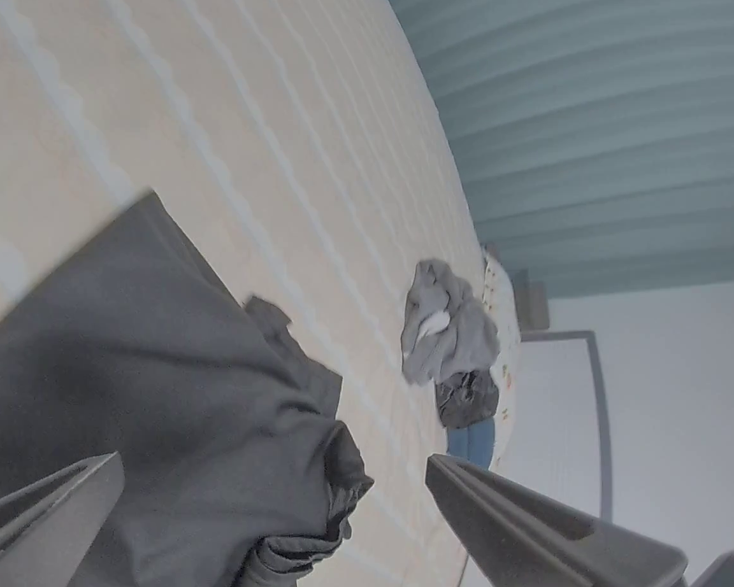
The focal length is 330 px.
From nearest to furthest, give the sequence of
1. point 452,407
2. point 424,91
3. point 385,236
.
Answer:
point 385,236 < point 452,407 < point 424,91

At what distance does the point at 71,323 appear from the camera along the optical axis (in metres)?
0.109

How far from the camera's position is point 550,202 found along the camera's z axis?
1467 millimetres

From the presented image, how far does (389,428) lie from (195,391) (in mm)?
315

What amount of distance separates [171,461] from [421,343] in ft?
1.253

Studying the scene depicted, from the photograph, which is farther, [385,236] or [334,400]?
[385,236]

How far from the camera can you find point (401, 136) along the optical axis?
618 millimetres

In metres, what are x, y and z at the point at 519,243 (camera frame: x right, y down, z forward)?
(0.768, -0.245, 1.647)

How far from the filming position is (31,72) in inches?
3.65

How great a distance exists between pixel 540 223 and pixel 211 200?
165.9 cm

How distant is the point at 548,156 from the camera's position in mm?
1346

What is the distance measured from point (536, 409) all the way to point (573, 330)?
53.8 cm

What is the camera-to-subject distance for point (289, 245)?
0.904 feet

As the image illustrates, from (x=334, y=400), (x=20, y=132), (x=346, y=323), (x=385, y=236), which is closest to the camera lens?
(x=20, y=132)

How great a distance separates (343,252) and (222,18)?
0.261 metres

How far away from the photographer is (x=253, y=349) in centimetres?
21.0

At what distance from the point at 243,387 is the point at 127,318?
91 millimetres

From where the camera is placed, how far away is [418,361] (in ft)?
1.540

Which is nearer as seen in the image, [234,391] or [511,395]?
[234,391]

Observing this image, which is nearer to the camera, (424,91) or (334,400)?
(334,400)

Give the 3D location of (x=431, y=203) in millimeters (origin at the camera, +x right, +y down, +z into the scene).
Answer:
(146, -196, 734)

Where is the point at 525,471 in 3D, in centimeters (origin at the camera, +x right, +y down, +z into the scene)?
(58.5, 60.1, 106.4)

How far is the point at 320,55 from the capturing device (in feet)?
1.238
